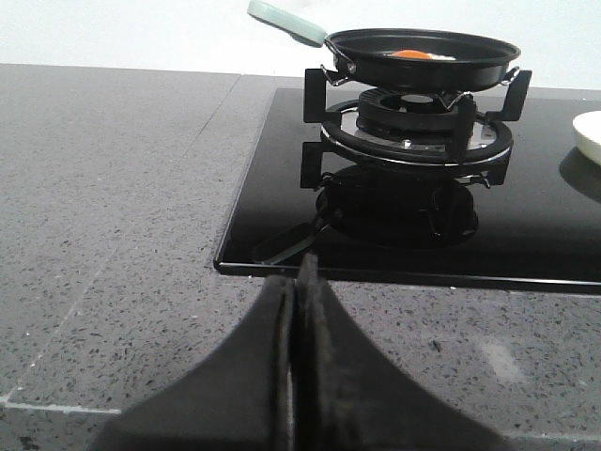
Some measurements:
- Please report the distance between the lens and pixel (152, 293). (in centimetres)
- 22.8 cm
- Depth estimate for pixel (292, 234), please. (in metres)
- 0.279 m
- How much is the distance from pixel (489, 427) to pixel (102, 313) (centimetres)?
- 16.9 cm
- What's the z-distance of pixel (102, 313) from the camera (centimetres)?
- 21.4 cm
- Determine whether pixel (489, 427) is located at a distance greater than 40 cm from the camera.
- No
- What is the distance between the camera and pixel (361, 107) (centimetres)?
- 43.1 cm
